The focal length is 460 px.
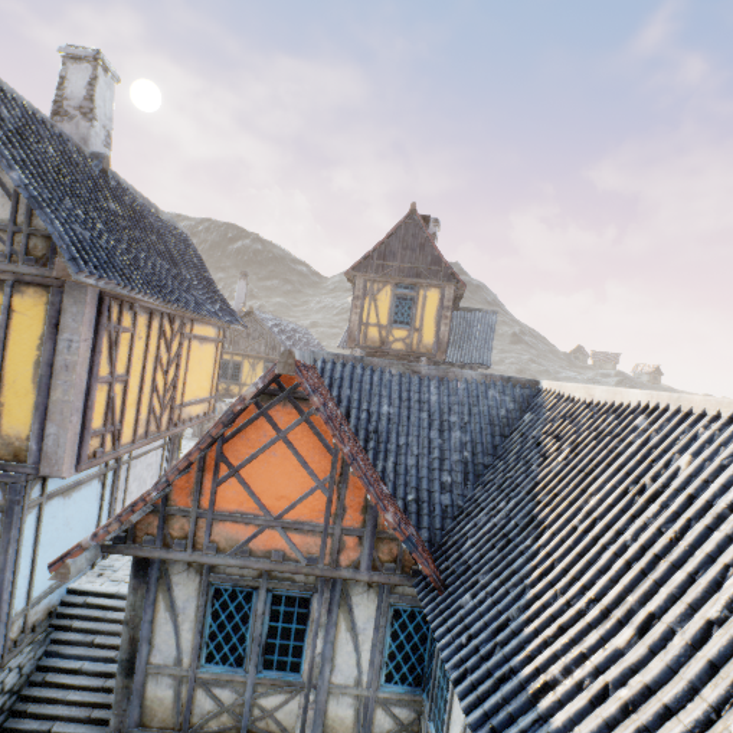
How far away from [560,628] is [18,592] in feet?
26.2

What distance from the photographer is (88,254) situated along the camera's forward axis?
6.50m

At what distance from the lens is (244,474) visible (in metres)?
6.42

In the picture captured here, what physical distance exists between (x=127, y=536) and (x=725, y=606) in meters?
6.60

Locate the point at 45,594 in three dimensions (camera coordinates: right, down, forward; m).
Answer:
(-5.50, 3.91, 7.99)

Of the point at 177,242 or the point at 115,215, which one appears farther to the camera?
the point at 177,242

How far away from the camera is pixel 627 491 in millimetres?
4774

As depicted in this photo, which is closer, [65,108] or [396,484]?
[396,484]

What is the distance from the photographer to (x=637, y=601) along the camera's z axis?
3648 mm

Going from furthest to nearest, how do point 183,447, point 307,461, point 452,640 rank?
point 183,447 > point 307,461 > point 452,640

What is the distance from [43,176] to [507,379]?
8.45 m

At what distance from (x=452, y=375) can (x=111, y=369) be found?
6.19m

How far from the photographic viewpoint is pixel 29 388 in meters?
7.08

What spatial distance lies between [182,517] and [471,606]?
3962mm

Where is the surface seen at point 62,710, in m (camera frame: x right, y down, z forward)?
(-4.75, 5.40, 7.31)

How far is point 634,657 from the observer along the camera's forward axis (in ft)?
10.8

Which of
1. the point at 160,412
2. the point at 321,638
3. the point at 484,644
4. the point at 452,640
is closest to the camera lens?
the point at 484,644

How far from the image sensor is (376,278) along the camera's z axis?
19.0 metres

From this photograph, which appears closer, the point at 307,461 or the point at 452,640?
the point at 452,640

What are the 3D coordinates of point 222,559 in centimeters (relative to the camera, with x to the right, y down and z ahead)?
(-197, 265, 636)

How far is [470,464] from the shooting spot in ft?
25.7

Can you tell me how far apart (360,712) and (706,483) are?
19.6 feet

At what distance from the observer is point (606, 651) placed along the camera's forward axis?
3486mm
